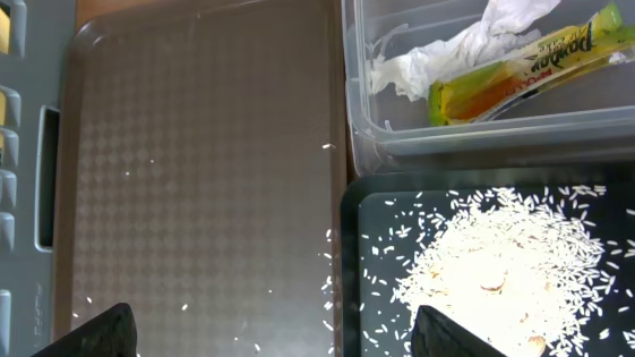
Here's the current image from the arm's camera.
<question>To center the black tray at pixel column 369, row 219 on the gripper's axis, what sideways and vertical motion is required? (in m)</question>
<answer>right 0.079 / down 0.063</answer>
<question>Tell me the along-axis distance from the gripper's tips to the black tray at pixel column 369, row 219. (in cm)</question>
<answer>19.1</answer>
